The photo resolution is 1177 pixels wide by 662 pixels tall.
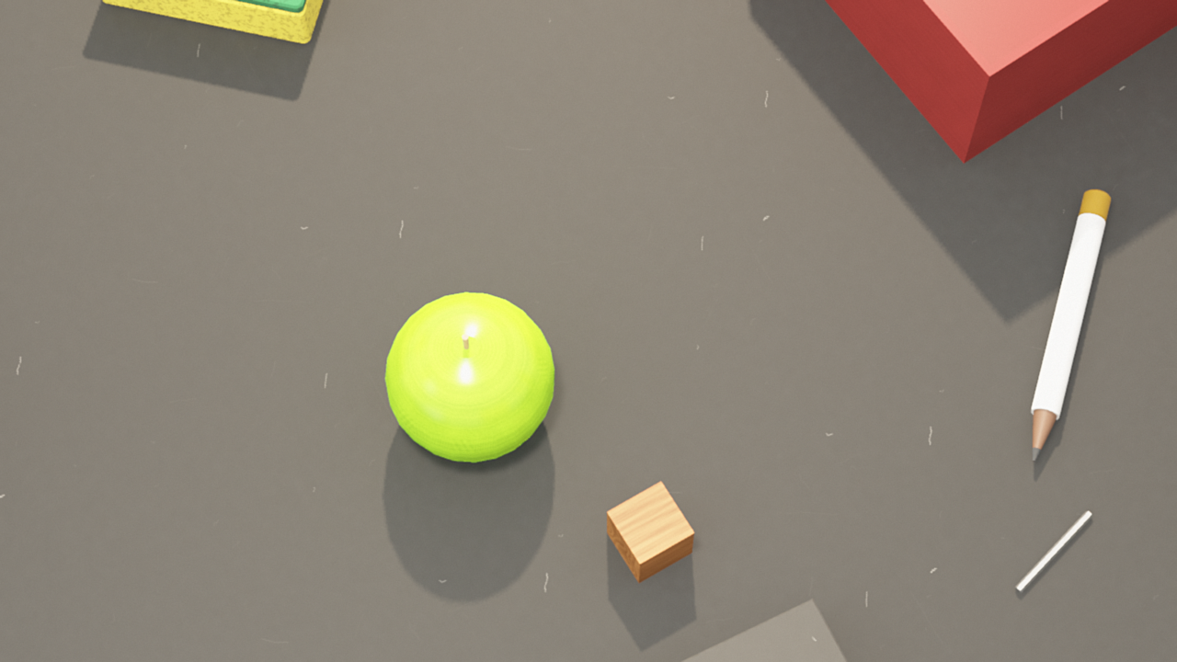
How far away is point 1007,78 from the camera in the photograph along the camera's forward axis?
1044 mm

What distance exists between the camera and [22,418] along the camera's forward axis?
105.4cm

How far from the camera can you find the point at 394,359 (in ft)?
3.318

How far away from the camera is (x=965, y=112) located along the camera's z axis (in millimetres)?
1070

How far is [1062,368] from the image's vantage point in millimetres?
1049

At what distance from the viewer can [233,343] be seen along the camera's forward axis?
1.068 m

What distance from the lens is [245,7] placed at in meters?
1.106

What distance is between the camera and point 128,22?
1.132m

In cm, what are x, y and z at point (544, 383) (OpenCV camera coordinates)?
(-1.8, 2.2, 101.0)

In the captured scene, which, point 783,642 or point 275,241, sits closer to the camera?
point 783,642

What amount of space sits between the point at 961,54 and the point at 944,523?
197mm

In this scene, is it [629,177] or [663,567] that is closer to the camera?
[663,567]

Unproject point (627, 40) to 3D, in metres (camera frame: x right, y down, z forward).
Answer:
(0.018, -0.132, 1.127)

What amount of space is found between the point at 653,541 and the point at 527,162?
0.196m

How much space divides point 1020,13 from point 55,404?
0.466m

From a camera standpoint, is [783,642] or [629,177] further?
[629,177]

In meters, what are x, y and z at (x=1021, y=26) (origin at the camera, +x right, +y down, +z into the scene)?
(0.197, -0.139, 1.125)

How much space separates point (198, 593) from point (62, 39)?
276 mm

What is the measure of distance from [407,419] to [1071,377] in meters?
0.286

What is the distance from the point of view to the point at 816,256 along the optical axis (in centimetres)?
108.3

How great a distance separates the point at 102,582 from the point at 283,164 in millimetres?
206
